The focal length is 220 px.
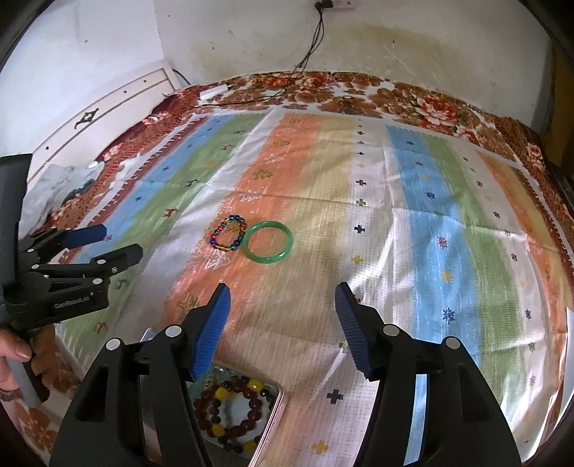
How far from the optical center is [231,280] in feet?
0.907

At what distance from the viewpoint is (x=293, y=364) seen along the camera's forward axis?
20.0 centimetres

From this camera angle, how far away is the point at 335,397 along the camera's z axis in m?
0.168

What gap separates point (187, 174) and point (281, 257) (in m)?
0.312

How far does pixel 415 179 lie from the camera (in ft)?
1.258

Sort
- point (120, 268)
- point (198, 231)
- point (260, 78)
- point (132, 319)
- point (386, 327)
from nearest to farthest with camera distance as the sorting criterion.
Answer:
point (386, 327), point (120, 268), point (132, 319), point (198, 231), point (260, 78)

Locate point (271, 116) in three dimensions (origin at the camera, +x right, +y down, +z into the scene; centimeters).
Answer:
(-4.5, -37.2, 62.0)

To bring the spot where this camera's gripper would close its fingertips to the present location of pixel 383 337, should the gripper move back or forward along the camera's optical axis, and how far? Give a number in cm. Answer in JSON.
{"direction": "back", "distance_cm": 5.8}

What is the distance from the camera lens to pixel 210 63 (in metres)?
0.856

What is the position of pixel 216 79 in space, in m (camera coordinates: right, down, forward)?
(-0.375, -0.840, 0.935)

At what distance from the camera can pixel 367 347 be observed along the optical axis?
0.231ft

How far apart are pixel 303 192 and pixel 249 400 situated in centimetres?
31.9

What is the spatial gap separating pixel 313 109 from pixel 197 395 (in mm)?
784

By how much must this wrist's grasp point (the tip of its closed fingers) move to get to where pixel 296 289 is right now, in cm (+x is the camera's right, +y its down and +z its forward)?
(1.2, 2.9, 13.3)

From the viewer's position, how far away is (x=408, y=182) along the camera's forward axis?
37.6cm

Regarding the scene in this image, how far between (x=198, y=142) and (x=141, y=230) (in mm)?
337

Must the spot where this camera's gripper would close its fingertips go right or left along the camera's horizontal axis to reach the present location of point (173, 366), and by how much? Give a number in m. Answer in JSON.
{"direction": "left", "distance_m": 0.038}

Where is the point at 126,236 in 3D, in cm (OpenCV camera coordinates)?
(-30.4, 0.1, 34.1)

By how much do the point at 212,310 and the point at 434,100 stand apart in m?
0.987

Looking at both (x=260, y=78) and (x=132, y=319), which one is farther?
(x=260, y=78)

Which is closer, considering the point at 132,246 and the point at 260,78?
the point at 132,246

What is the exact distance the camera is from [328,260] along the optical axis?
28.4 centimetres

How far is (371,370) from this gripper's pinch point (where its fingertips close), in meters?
0.073

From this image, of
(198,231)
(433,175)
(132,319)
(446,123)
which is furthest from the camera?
(446,123)

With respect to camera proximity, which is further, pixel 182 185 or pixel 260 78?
pixel 260 78

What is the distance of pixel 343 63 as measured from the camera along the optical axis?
723 millimetres

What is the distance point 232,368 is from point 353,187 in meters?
0.334
